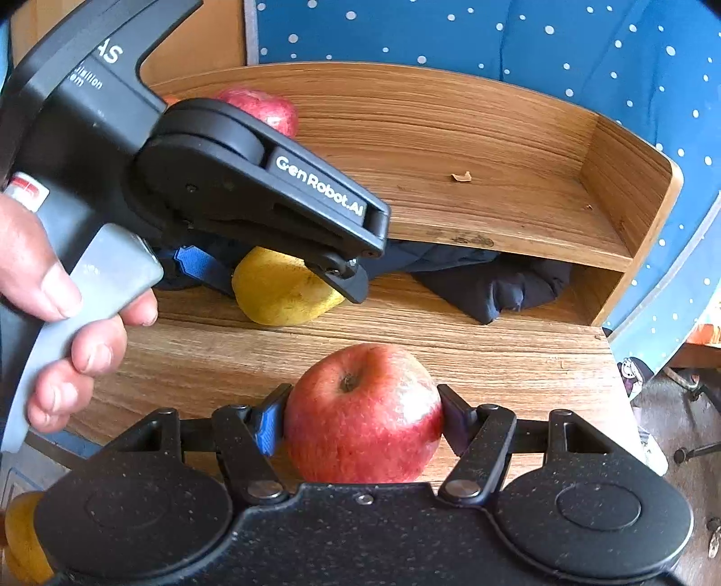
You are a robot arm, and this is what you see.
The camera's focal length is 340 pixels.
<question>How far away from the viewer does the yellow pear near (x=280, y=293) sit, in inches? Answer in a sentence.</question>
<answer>The distance between the lens and the yellow pear near (x=280, y=293) is 6.9in.</answer>
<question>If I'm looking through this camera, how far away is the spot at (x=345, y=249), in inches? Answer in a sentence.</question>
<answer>The distance between the lens and the spot at (x=345, y=249) is 4.5in.</answer>
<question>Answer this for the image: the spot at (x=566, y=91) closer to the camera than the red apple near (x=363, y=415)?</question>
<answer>No</answer>
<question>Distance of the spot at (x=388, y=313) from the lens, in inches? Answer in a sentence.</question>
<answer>Seen from the camera, the spot at (x=388, y=313) lies at a depth of 8.6in.</answer>
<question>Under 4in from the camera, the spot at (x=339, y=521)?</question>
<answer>Yes</answer>
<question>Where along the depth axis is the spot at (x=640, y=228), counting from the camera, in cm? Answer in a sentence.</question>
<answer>In camera coordinates, the spot at (x=640, y=228) has a depth of 15.9cm.</answer>
